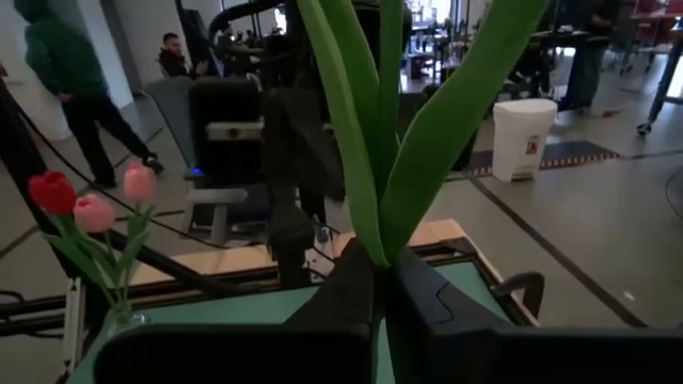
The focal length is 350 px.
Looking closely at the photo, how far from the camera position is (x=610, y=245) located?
6.871ft

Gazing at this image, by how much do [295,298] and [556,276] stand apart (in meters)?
1.777

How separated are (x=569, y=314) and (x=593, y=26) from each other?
394.3cm

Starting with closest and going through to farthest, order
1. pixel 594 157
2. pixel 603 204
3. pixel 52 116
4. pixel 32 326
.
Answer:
pixel 32 326 → pixel 603 204 → pixel 594 157 → pixel 52 116

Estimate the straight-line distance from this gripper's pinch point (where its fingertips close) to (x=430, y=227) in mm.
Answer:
751

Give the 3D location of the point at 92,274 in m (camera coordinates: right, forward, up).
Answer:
(-0.328, 0.448, -0.106)

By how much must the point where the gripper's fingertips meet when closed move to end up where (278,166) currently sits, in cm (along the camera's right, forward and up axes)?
(-4.8, 9.1, 3.4)

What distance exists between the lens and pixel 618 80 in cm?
483.8

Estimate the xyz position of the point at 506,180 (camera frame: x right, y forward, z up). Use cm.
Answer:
(137.7, 293.4, 10.7)

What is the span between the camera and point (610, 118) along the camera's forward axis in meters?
4.003

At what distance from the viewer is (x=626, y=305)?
168.7cm

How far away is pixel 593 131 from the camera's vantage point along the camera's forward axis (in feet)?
12.293

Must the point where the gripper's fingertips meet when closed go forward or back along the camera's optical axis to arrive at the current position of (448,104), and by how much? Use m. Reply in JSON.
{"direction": "back", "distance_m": 0.018}

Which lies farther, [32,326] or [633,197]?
[633,197]

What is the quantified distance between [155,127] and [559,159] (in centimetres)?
481.7

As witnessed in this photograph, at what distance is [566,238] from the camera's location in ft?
7.173

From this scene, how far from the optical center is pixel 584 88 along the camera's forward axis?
432.6cm

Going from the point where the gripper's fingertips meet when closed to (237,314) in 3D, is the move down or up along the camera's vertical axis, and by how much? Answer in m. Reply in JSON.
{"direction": "down", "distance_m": 0.200}

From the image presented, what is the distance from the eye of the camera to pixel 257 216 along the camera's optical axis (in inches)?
56.41

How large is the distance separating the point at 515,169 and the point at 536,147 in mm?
225

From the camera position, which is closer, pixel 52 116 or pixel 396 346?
pixel 396 346

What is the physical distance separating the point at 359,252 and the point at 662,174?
377.6cm

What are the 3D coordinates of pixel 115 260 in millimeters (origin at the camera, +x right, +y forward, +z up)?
(-291, 439, -86)

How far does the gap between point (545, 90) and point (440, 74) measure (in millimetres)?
1342

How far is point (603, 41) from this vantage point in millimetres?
4080

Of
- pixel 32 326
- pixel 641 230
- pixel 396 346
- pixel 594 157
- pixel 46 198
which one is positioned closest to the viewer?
pixel 396 346
